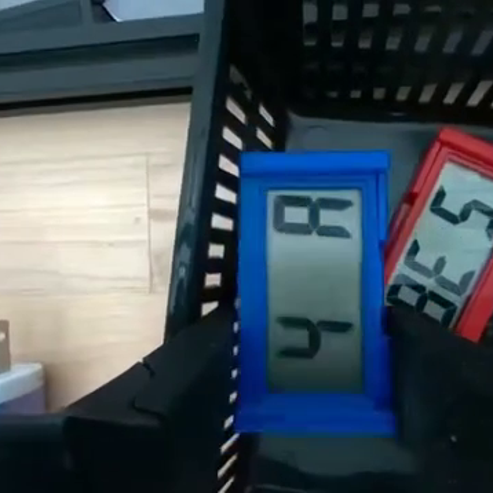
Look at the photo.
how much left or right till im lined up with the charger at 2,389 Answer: Left: 8.9 centimetres.
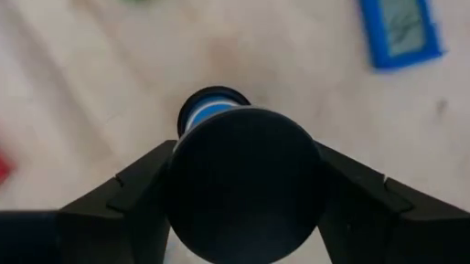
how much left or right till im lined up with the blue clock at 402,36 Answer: Right: 10.3 centimetres.
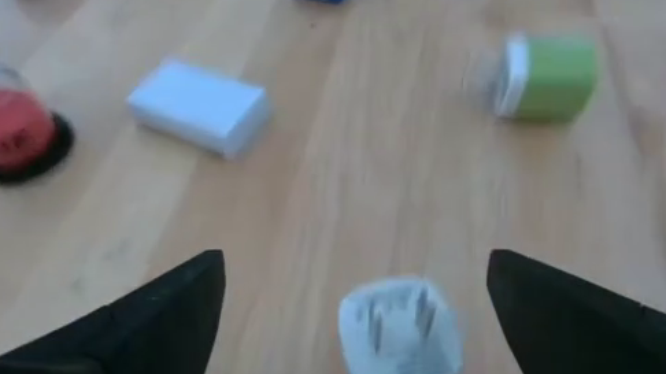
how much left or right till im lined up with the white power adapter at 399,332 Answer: Right: 1.1 centimetres.
